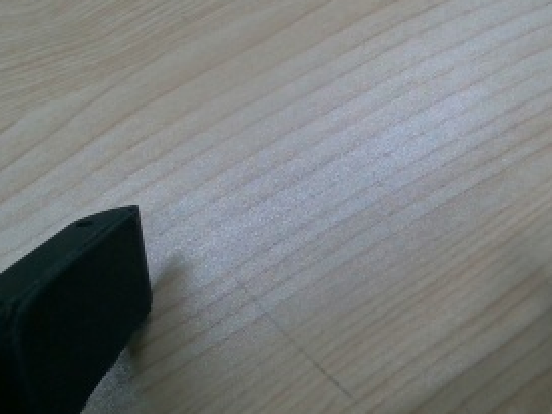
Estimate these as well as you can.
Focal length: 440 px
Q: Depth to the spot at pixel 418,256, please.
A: roughly 9.9 cm
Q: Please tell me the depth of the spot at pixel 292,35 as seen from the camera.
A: roughly 12.6 cm
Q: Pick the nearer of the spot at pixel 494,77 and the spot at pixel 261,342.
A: the spot at pixel 261,342
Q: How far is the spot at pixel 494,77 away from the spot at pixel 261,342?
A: roughly 9.4 cm
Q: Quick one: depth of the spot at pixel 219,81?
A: roughly 12.2 cm
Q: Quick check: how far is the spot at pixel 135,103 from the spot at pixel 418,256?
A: roughly 8.4 cm
